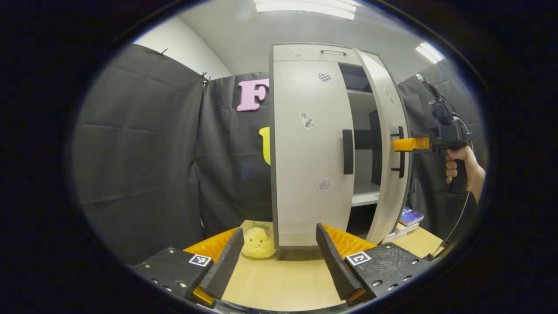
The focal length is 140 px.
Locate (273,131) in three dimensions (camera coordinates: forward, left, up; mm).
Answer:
(444, 16, 102)

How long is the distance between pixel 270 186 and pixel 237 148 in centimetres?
38.0

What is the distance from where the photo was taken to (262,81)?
0.980 metres

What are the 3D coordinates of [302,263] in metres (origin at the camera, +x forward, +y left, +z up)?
(0.466, -0.113, -0.550)

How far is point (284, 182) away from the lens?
446mm

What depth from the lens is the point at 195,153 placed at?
957 millimetres

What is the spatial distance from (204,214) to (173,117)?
2.901ft

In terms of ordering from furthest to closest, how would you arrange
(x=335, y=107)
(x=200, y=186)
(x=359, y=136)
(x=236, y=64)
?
(x=236, y=64) → (x=200, y=186) → (x=359, y=136) → (x=335, y=107)

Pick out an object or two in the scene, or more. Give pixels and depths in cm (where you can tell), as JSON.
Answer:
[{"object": "yellow plush toy", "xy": [257, 241], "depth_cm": 50.3}, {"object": "wooden table", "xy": [279, 283]}, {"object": "shoe cabinet", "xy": [314, 52]}]

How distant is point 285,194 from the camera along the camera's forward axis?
446mm

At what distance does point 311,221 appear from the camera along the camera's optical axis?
0.436 m

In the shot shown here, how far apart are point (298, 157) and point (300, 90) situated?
26.3 cm

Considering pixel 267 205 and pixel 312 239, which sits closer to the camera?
pixel 312 239

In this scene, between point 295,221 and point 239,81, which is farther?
point 239,81

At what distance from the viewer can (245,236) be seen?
539 mm

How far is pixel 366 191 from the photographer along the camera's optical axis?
536 millimetres

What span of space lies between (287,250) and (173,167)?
869mm

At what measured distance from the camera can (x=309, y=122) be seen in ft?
1.399
